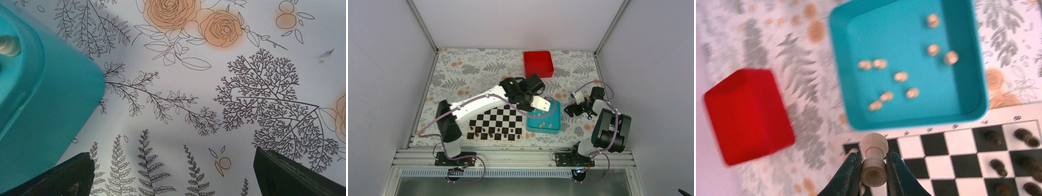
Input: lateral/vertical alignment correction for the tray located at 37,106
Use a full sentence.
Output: You point straight at the tray located at 37,106 after moving 6.4 cm to the left and 3.5 cm up.
